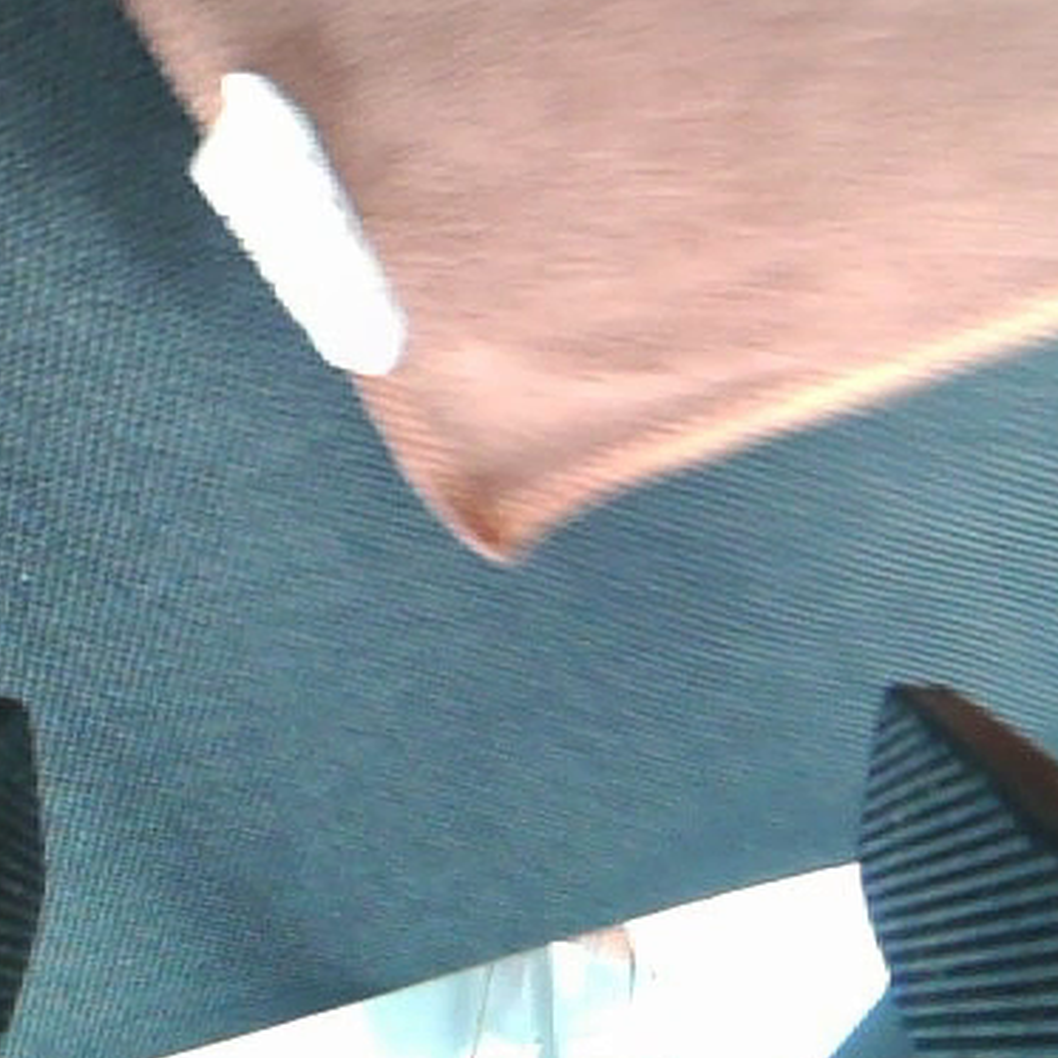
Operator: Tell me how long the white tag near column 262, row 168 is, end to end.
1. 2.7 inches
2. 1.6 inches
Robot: 2. 1.6 inches
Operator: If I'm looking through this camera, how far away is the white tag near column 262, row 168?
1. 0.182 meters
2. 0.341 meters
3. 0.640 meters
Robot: 1. 0.182 meters
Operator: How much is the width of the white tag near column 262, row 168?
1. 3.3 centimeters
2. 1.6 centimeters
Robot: 2. 1.6 centimeters
